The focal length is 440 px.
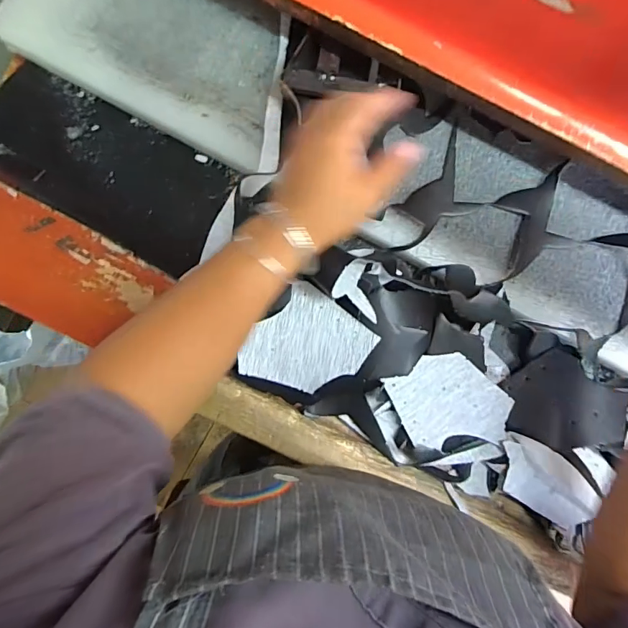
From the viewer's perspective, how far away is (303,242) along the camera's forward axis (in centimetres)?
32.6

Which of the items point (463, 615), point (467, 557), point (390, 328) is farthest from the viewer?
point (390, 328)

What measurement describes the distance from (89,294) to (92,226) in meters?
0.072

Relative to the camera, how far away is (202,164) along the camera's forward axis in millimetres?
485

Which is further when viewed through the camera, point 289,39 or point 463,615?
point 289,39

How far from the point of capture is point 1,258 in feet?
1.484

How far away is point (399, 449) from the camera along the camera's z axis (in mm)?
451

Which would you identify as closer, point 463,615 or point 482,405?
point 463,615

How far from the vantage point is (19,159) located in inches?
17.85

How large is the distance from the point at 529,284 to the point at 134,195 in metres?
0.433

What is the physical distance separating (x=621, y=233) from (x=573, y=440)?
0.727ft

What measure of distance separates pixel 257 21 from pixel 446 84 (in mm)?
209

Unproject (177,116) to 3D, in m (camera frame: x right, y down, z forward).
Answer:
(-0.141, -0.205, 0.455)

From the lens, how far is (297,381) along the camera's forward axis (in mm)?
438

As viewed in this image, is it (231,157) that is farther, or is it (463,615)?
(231,157)

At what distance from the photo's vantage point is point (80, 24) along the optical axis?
448 mm

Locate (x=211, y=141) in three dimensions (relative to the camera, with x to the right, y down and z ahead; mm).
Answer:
(-107, -180, 459)

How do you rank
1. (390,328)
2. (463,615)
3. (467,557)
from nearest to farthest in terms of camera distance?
(463,615)
(467,557)
(390,328)

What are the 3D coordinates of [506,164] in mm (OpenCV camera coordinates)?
(202, -156, 460)

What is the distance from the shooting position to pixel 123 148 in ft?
1.592

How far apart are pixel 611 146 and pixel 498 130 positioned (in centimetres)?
10.6

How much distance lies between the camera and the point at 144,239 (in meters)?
0.471

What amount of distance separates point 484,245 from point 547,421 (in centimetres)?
20.1
